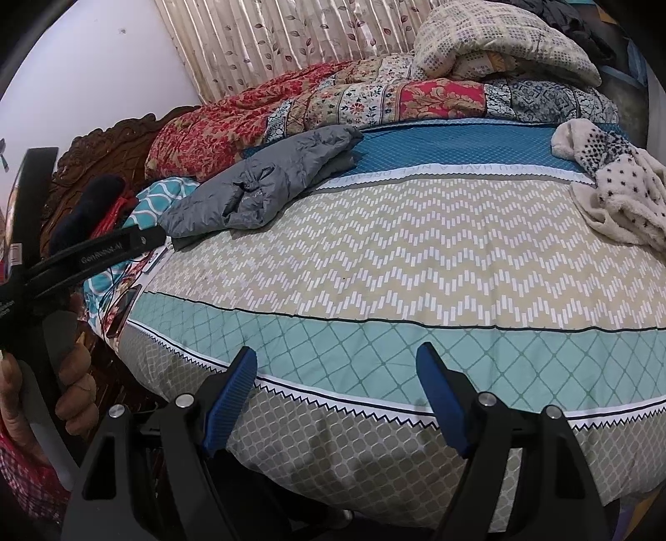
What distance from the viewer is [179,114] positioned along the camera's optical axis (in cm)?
101.5

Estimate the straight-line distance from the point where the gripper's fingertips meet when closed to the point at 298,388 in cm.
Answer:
12.6

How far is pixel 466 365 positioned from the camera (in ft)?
0.610

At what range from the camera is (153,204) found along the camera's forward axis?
0.775 metres

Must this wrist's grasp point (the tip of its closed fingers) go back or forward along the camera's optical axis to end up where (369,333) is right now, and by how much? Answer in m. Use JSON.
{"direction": "forward", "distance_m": 0.113}

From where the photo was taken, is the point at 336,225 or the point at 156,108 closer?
the point at 336,225

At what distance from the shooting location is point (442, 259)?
0.270 metres

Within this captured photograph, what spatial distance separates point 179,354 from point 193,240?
12.48 inches

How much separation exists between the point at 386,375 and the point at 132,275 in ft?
2.632

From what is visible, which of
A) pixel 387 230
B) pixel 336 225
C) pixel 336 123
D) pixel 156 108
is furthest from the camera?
pixel 156 108

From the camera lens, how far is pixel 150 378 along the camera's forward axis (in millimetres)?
306

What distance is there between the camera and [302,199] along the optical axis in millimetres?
495

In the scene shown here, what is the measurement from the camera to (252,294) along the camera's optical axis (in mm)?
347

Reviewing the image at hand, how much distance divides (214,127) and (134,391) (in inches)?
41.96

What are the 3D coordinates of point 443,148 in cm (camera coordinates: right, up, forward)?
(22.6, 28.4, 44.6)

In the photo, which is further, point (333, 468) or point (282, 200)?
point (282, 200)

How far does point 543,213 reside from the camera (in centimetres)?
25.3

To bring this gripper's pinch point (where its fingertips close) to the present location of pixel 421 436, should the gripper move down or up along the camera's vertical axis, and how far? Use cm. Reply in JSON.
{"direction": "down", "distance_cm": 8.1}

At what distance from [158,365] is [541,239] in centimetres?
55.4

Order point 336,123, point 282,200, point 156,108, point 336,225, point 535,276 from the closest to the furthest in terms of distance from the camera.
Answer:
point 535,276, point 336,225, point 282,200, point 336,123, point 156,108

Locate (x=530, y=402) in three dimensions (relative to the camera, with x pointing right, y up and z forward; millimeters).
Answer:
(155, -94, 142)

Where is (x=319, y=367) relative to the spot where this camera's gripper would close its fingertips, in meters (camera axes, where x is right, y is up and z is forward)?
(-0.016, -0.045, 0.110)

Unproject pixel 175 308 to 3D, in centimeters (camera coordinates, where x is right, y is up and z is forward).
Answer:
(-28.0, -4.4, 38.4)

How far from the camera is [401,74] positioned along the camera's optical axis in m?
0.643

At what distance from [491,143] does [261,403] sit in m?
0.608

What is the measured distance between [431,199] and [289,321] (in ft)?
0.848

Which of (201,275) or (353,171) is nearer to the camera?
(201,275)
